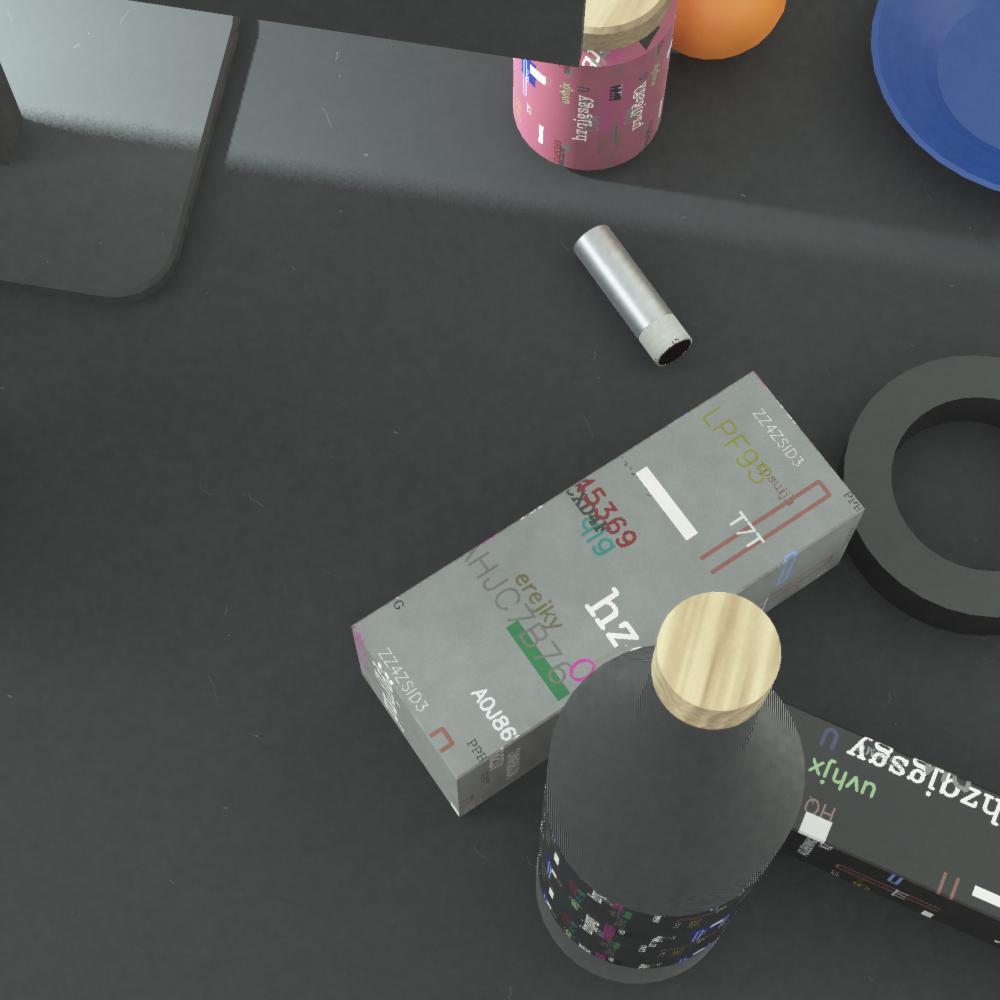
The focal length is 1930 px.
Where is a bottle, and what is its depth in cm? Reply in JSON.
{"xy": [668, 793], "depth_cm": 52.5}
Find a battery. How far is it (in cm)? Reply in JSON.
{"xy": [632, 295], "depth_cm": 81.9}
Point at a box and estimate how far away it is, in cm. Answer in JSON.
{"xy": [600, 583], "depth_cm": 72.3}
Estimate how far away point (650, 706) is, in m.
0.494
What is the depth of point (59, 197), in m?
0.844
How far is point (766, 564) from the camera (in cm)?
72.6
